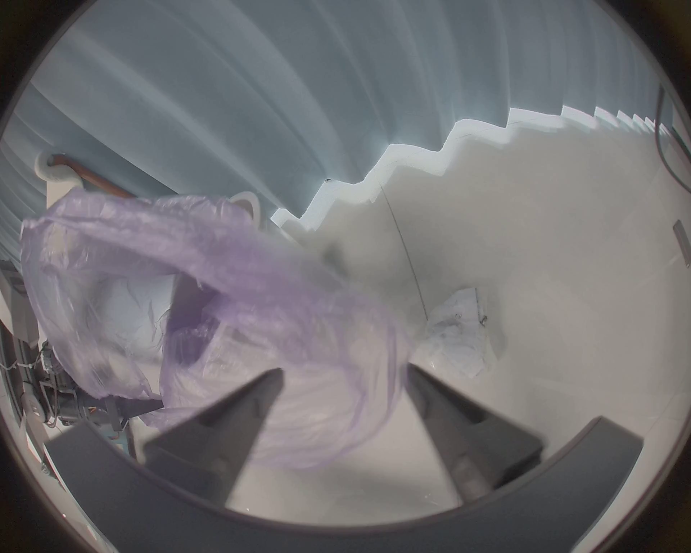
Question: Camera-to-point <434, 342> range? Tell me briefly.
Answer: Maybe 8.9 inches.

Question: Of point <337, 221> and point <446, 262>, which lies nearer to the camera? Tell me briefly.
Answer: Point <446, 262>.

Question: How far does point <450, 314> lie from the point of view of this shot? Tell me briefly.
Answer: It's roughly 9.1 inches from the lens.

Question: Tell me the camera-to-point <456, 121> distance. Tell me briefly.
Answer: I'd say 13.7 inches.

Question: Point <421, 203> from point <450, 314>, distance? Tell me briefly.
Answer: Looks like 9.5 inches.

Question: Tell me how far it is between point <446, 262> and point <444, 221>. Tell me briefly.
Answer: Approximately 3.3 inches.

